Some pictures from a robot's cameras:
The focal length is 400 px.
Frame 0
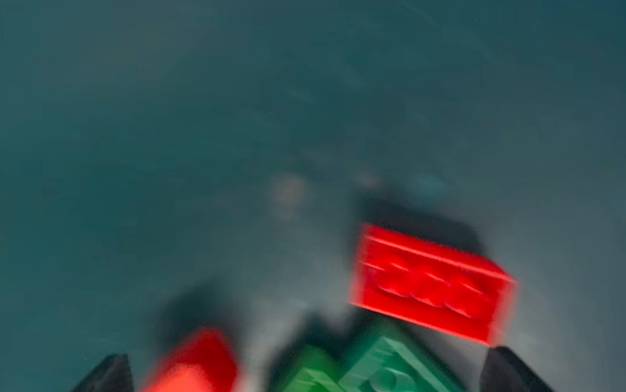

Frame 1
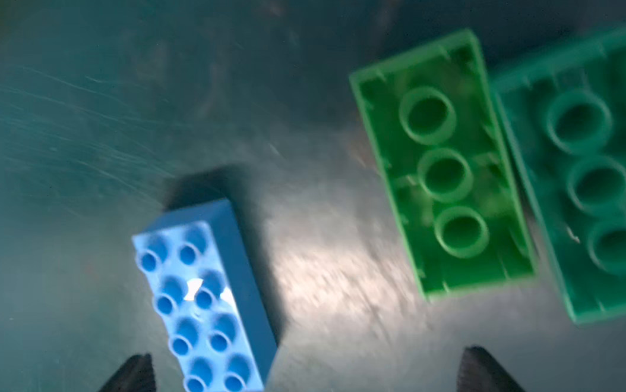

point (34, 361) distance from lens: 0.202 meters.
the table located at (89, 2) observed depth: 0.133 meters.
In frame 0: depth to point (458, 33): 0.188 meters.
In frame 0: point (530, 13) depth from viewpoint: 0.185 meters.
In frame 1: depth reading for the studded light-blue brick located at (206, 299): 0.141 meters.
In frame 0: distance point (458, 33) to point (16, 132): 0.239 meters.
